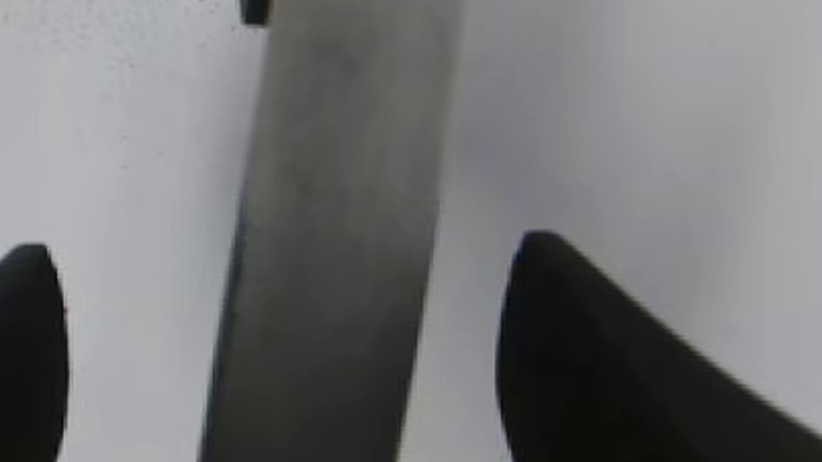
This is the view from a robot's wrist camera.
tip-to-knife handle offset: 0 cm right, 3 cm up and 2 cm back
